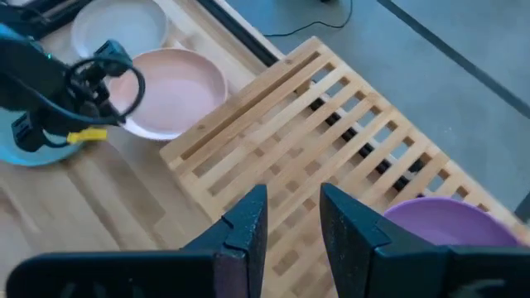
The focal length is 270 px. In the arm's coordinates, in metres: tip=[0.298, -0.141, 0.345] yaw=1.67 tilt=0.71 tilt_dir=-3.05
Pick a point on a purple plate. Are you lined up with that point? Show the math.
Purple plate: pixel (448, 222)
Where the gripper would land, going straight down: (279, 227)
Error right in the picture ≈ 0.167 m
Error up in the picture ≈ 0.003 m
Picture right, in the arm's axes = (cos(yaw), sin(yaw)) = (cos(1.67), sin(1.67)) = (-0.099, 0.995)
Picture up, in the arm's axes = (-sin(yaw), cos(yaw)) = (-0.995, -0.099)
Move = error right · picture right + error up · picture up = 0.167 · (-0.099, 0.995) + 0.003 · (-0.995, -0.099) = (-0.020, 0.166) m
Goal = tip + move = (0.298, -0.141) + (-0.020, 0.166) = (0.278, 0.025) m
Distance to move = √((-0.020)² + 0.166²) = 0.167 m
Lined up (within 0.02 m)? 0.167 ≥ 0.02, so no
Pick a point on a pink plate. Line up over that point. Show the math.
Pink plate: pixel (186, 89)
Where the gripper would land, going straight down: (279, 227)
Error right in the picture ≈ -0.166 m
Error up in the picture ≈ 0.260 m
Picture right, in the arm's axes = (cos(yaw), sin(yaw)) = (cos(1.67), sin(1.67)) = (-0.099, 0.995)
Picture up, in the arm's axes = (-sin(yaw), cos(yaw)) = (-0.995, -0.099)
Move = error right · picture right + error up · picture up = -0.166 · (-0.099, 0.995) + 0.260 · (-0.995, -0.099) = (-0.242, -0.191) m
Goal = tip + move = (0.298, -0.141) + (-0.242, -0.191) = (0.056, -0.332) m
Distance to move = √((-0.242)² + (-0.191)²) = 0.308 m
Already lined up (within 0.02 m)? 0.308 ≥ 0.02, so no
